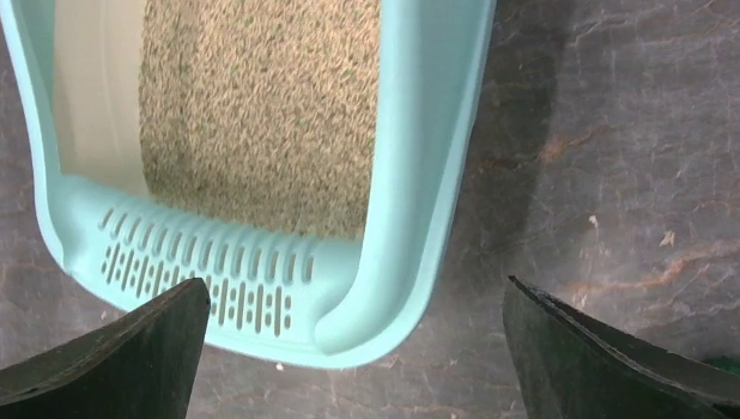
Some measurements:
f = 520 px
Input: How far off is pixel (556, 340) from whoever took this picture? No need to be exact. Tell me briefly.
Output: Somewhere near 4 inches.
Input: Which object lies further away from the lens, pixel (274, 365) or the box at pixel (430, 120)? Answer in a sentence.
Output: It's pixel (274, 365).
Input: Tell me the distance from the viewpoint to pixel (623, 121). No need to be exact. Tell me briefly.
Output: Close to 14 inches.
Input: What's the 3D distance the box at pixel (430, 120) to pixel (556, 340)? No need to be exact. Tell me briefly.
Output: Approximately 7 inches.
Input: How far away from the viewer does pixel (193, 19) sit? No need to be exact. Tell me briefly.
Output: About 18 inches.
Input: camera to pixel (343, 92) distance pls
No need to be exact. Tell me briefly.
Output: 16 inches from the camera.
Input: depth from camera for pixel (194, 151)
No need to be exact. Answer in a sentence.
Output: The depth is 18 inches.
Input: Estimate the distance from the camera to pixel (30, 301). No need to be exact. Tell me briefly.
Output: 22 inches from the camera.
